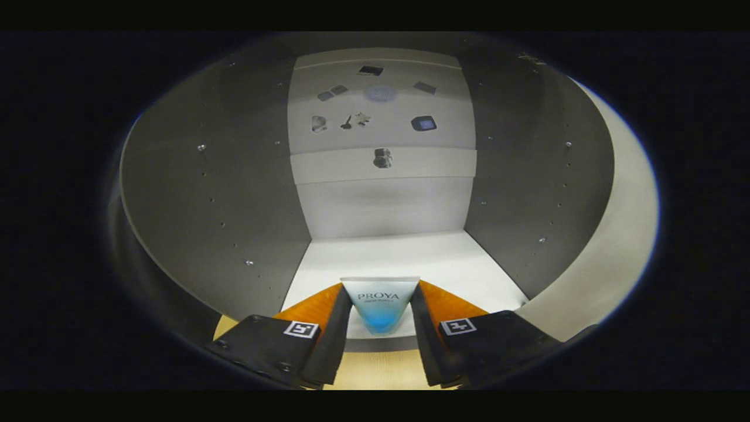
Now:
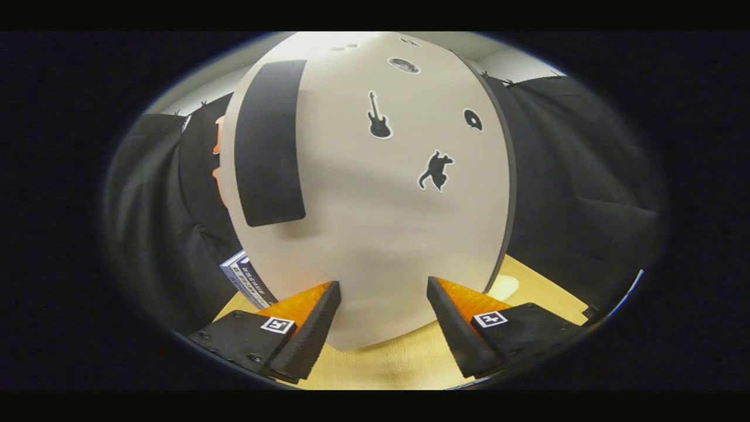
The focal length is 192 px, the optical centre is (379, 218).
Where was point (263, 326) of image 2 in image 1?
on the gripper
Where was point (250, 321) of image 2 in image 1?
on the gripper
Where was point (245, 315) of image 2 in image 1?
on the gripper
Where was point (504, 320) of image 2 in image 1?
on the gripper
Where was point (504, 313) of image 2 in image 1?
on the gripper
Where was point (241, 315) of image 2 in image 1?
on the gripper
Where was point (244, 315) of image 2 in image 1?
on the gripper
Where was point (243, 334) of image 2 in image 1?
on the gripper
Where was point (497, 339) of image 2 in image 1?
on the gripper
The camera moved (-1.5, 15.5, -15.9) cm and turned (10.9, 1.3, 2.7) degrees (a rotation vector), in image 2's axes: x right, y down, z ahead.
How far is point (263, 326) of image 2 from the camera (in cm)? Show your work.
Same point in image 1: it moves with the camera, so can't triangulate
Depth ≈ 7.2 cm
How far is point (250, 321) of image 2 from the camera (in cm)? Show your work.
Same point in image 1: it moves with the camera, so can't triangulate
Depth ≈ 7.2 cm
